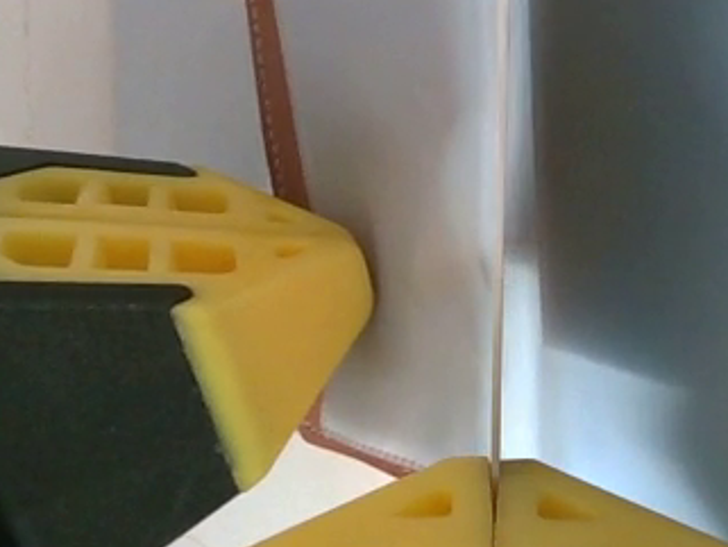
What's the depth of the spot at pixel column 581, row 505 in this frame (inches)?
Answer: 3.2in.
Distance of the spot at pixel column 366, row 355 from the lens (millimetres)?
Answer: 173mm.
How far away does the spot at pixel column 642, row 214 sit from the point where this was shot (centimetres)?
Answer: 11.1cm.
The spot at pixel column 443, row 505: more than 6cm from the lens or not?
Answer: Yes.
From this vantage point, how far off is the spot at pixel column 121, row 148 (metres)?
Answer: 0.288m.
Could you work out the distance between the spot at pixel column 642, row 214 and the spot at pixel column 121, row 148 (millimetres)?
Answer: 211mm.
